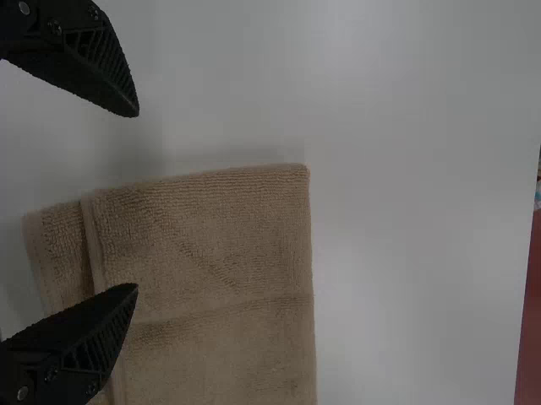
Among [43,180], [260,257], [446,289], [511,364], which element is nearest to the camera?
[43,180]

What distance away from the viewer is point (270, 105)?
10.48 inches

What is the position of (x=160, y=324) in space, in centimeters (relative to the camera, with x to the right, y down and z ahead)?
(-8.8, 10.0, 26.4)

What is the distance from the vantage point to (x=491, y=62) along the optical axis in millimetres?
375

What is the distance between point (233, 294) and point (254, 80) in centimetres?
17.7

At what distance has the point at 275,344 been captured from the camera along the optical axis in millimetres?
299

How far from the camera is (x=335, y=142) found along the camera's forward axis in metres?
0.292

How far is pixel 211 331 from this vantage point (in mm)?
281

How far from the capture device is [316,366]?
319mm

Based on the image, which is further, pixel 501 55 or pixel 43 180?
pixel 501 55

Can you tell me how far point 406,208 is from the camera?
0.345 m

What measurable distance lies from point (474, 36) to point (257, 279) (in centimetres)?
34.6

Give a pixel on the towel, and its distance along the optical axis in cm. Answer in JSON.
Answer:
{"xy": [203, 245], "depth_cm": 26.2}

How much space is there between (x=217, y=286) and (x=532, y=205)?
1.479ft

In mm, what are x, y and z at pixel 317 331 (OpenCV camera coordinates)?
(45, 126, 315)

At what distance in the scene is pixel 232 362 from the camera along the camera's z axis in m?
0.291

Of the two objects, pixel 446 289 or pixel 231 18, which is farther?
pixel 446 289

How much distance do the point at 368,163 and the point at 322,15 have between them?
5.29 inches
